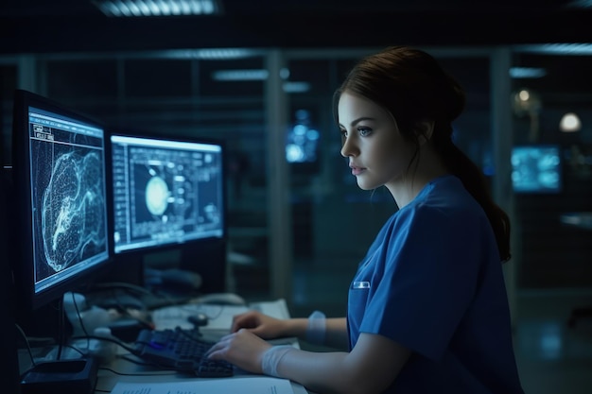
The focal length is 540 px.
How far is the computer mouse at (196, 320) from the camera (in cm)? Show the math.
Opposite edges: (187, 320), (208, 318)
Physical size ~ 6.3 cm
Size in pixels = sqrt((208 - 187)**2 + (320 - 318)**2) = 21 px
Distance = focal length * physical size / size in pixels = 540 * 6.3 / 21 = 162.0 cm
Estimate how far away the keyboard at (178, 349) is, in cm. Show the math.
Opposite edges: (136, 340), (234, 368)
Physical size ~ 23.2 cm
Size in pixels = sqrt((234 - 136)**2 + (368 - 340)**2) = 102 px
Distance = focal length * physical size / size in pixels = 540 * 23.2 / 102 = 122.8 cm
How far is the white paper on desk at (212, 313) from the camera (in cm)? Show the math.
Opposite edges: (152, 311), (247, 310)
Physical size ~ 30.6 cm
Size in pixels = sqrt((247 - 152)**2 + (311 - 310)**2) = 95 px
Distance = focal length * physical size / size in pixels = 540 * 30.6 / 95 = 173.9 cm
